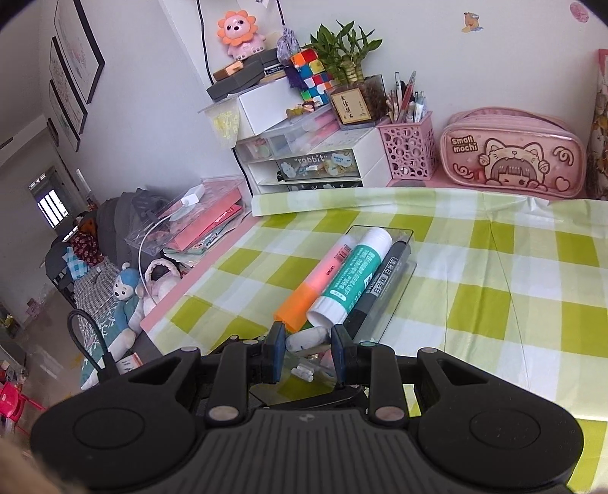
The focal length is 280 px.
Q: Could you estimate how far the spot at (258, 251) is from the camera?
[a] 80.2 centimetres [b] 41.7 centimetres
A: b
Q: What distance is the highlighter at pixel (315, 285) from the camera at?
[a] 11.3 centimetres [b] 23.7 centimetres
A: b
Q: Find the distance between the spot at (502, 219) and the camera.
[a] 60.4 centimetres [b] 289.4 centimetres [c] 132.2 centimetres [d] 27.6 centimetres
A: d
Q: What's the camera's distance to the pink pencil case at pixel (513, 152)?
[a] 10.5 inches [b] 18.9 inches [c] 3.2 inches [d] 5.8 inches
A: a
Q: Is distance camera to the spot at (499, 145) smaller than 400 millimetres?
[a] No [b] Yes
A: b
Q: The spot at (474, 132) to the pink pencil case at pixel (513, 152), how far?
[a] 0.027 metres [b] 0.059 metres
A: b
